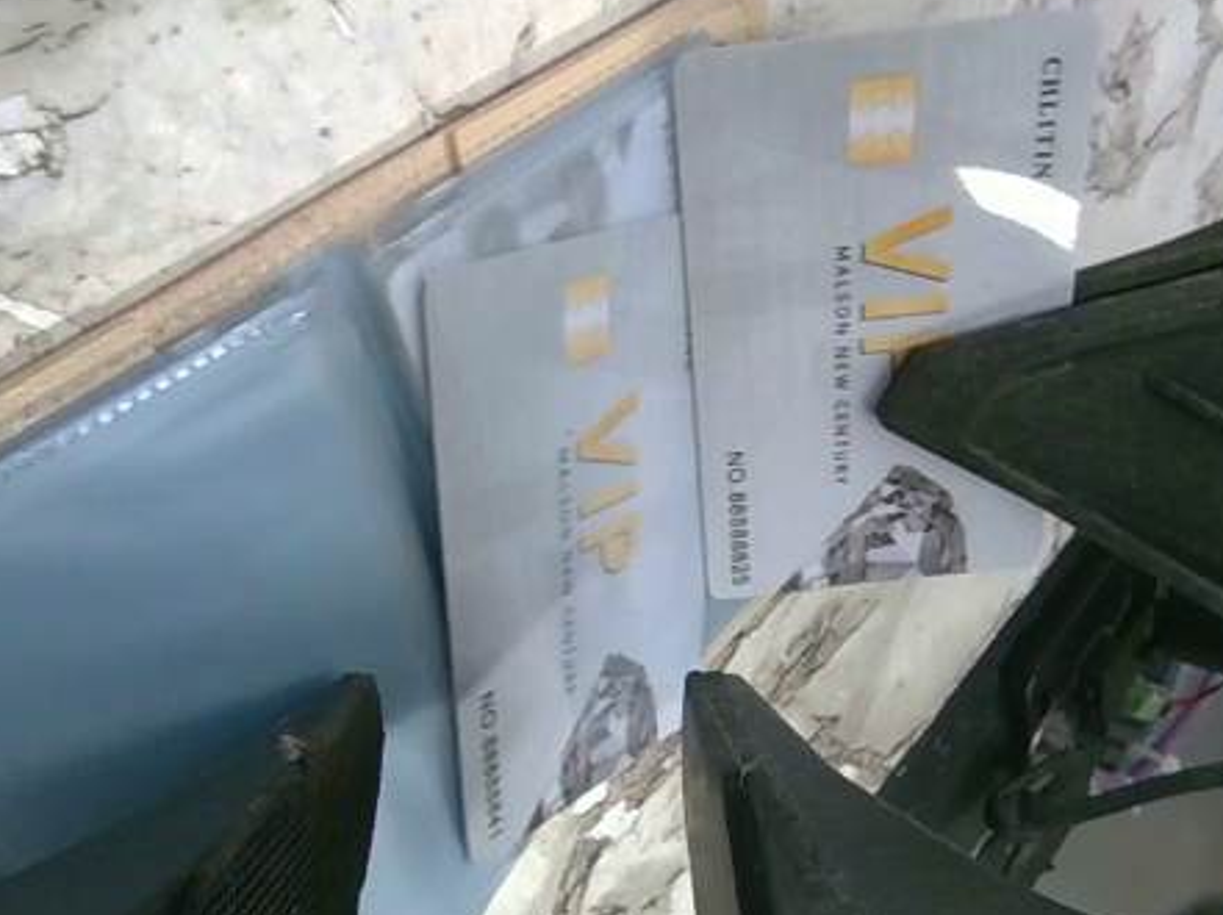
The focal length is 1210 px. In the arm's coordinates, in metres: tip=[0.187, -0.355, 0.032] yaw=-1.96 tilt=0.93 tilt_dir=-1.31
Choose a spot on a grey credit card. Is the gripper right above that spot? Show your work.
Grey credit card: at (883, 151)
Where the gripper would land: (457, 664)
Gap right in the picture ≈ 0.059 m
Gap up in the picture ≈ 0.063 m
Picture right, in the arm's axes = (cos(yaw), sin(yaw)) = (cos(-1.96), sin(-1.96)) = (-0.379, -0.925)
Picture up, in the arm's axes = (-sin(yaw), cos(yaw)) = (0.925, -0.379)
Move = gap right * picture right + gap up * picture up = 0.059 * (-0.379, -0.925) + 0.063 * (0.925, -0.379) = (0.036, -0.078) m
New position = tip + move = (0.187, -0.355) + (0.036, -0.078) = (0.223, -0.433) m
Distance to move = sqrt(0.036^2 + (-0.078)^2) = 0.086 m
Lined up (within 0.02 m)? 0.086 >= 0.02, so no
